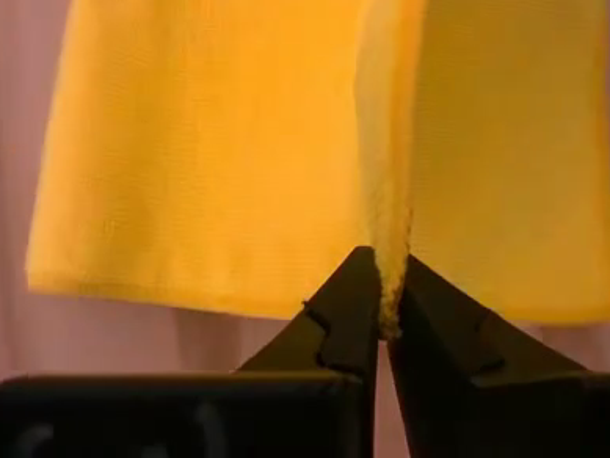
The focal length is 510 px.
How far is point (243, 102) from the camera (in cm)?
18.2
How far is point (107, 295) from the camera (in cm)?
16.5
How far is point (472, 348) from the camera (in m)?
0.063
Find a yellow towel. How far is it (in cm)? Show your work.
Pixel: (240, 160)
Edges: (54, 107), (606, 107)
Size in pixels = 606 - 54 = 552 px
True size ~ 20.6 cm
Distance = focal length * true size / size in pixels = 510 * 20.6 / 552 = 19.0 cm
